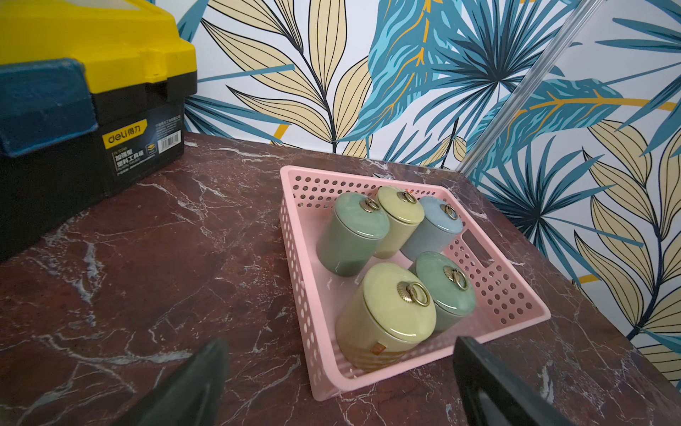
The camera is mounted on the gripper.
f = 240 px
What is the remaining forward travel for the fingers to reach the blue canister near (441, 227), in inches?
10.2 inches.
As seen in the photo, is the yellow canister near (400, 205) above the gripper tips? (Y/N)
Y.
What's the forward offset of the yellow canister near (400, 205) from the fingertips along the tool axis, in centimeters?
25.6 centimeters.
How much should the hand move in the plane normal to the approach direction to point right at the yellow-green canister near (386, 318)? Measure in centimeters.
Right 4.2 centimeters and down 9.0 centimeters.
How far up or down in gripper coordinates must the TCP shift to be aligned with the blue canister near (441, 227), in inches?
Down 3.9 inches.
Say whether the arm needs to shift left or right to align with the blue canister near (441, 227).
Right.
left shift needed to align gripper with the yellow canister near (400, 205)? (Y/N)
N.
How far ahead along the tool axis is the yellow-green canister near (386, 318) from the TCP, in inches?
3.5 inches.
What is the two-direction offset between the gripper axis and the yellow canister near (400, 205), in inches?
Right 3.6 inches and down 2.5 inches.
